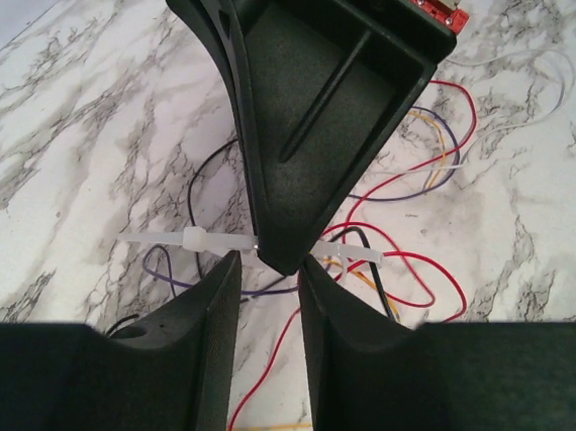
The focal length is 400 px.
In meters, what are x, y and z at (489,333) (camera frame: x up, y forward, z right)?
(-0.010, 0.034, 0.017)

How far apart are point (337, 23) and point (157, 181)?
0.251m

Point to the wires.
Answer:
[419, 256]

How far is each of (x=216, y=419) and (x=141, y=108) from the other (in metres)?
0.366

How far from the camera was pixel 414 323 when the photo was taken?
0.247 meters

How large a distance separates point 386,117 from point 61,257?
0.957 ft

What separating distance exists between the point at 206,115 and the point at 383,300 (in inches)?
9.22

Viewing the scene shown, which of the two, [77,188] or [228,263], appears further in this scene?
[77,188]

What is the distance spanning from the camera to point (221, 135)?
0.354 meters

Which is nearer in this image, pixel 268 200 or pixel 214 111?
pixel 268 200

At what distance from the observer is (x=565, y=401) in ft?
0.101

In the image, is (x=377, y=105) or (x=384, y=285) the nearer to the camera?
(x=377, y=105)

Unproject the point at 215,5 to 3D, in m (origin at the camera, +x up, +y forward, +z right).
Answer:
(0.067, 0.123, -0.023)

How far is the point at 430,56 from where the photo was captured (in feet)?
0.401

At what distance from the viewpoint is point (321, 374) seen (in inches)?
3.00

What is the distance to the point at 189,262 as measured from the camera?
0.292m

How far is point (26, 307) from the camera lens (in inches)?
11.58

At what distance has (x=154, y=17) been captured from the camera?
1.567 ft
